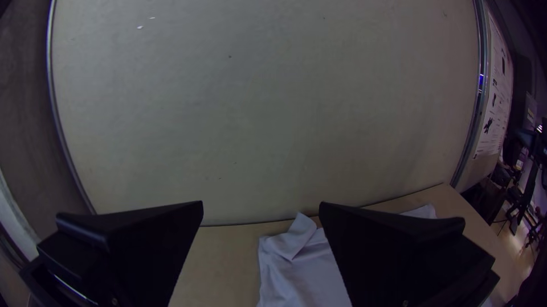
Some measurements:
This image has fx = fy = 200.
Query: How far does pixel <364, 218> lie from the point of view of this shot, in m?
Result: Around 0.063 m.
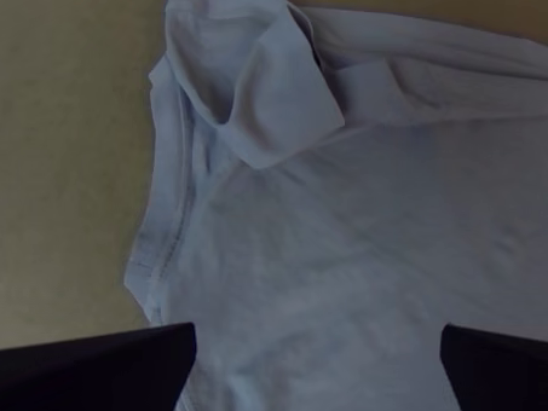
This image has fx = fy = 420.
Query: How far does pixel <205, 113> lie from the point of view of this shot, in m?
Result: Around 0.262 m.
